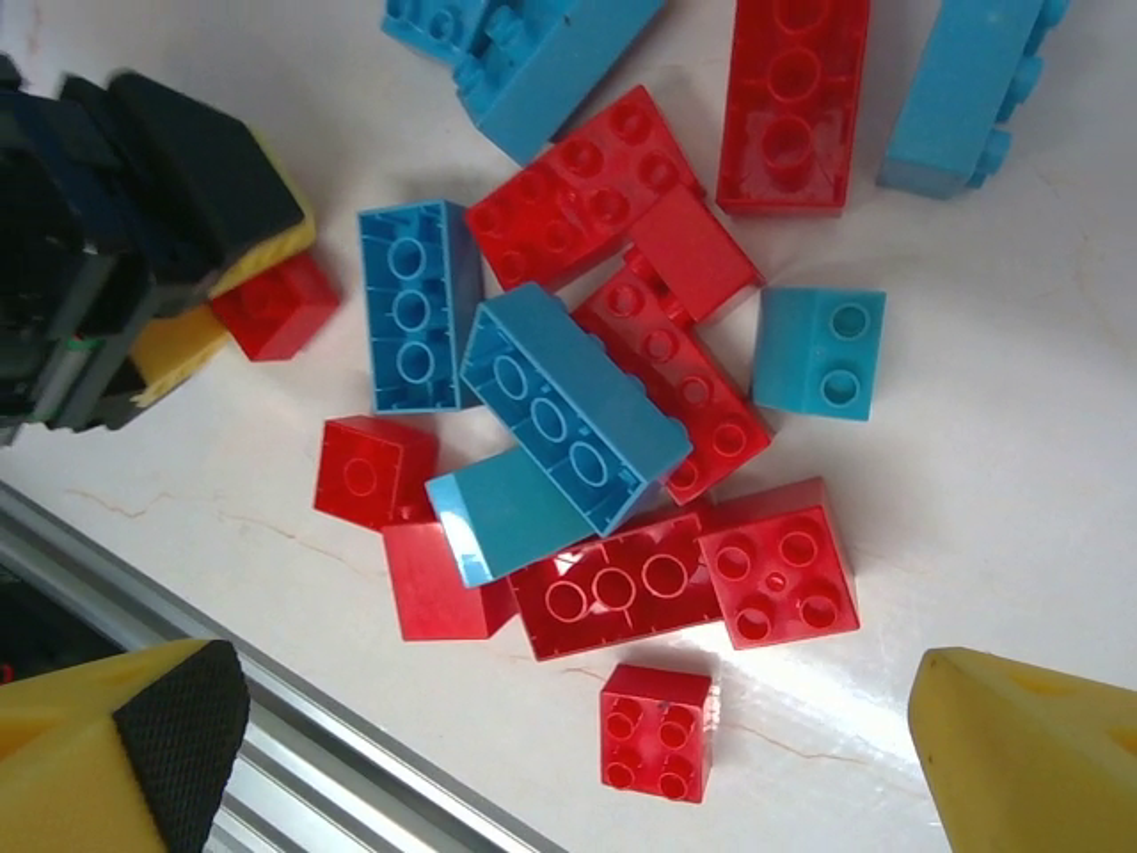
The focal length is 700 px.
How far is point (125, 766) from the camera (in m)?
0.071
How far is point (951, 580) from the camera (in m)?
0.192
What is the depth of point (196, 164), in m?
0.184
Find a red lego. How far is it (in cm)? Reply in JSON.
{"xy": [800, 48], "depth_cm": 17.0}
